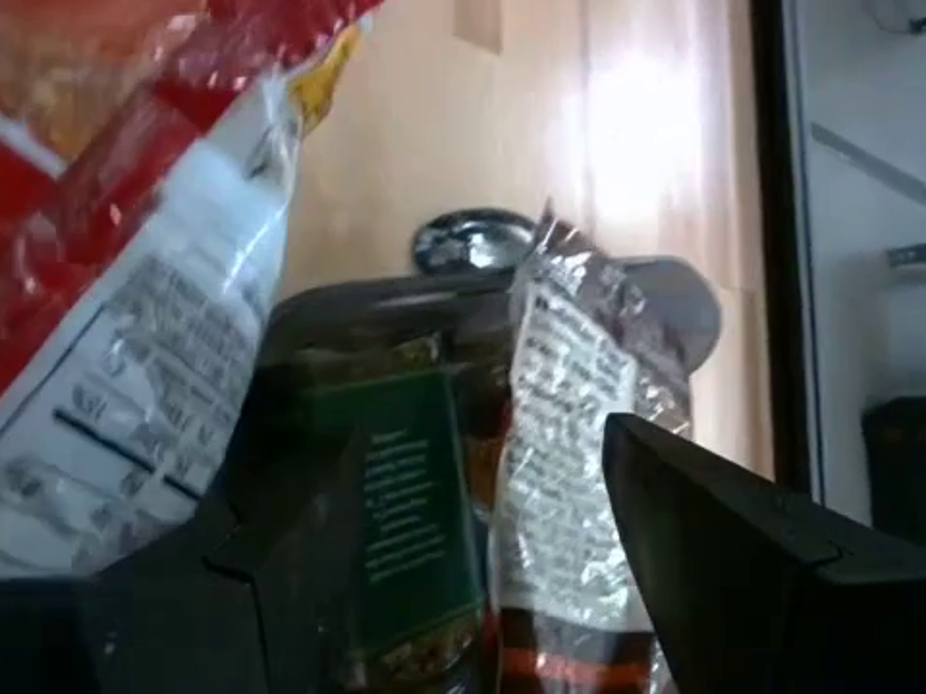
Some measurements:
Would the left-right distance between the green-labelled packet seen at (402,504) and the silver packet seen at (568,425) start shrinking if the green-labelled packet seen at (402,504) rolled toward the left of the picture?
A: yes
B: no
B: no

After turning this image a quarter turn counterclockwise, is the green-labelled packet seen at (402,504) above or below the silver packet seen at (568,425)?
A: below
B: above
A: below

